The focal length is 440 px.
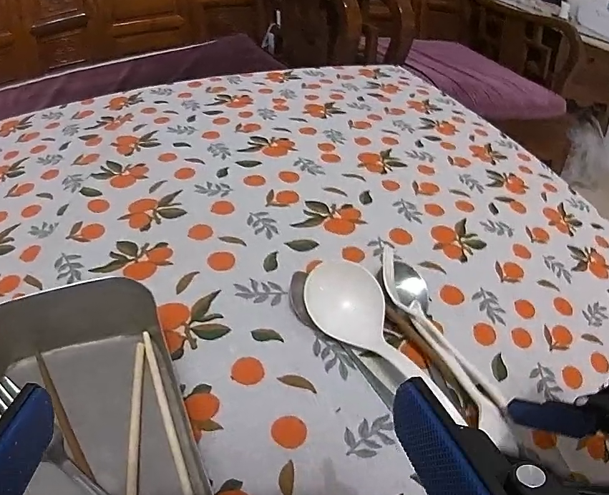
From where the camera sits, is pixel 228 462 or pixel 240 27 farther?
pixel 240 27

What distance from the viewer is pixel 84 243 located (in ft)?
1.115

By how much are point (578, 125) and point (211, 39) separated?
4.561 ft

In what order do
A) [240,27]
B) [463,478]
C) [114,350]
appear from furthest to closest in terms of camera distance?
[240,27] > [114,350] > [463,478]

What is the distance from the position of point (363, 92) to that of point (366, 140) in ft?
0.529

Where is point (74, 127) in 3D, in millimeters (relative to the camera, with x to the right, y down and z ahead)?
(-296, -163, 507)

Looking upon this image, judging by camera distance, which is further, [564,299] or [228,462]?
[564,299]

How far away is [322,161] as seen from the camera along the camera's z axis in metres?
0.469

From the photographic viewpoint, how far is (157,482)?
203 millimetres

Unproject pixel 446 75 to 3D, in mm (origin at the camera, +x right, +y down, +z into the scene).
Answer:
(369, -426, 1012)

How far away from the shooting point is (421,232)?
1.283 feet

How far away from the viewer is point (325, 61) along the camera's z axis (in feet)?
2.867

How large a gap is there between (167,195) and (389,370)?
257 mm

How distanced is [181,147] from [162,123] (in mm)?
72

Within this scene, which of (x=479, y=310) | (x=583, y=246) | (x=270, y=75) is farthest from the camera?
(x=270, y=75)

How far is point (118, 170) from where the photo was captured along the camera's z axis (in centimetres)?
43.0

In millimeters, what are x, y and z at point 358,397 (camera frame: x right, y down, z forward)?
(35, 91, 261)

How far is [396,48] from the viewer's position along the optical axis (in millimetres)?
838

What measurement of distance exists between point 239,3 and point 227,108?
80.4 centimetres

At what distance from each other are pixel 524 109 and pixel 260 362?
1058mm

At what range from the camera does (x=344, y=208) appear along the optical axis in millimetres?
408

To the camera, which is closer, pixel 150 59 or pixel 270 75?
pixel 270 75

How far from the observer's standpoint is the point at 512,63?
1281 millimetres
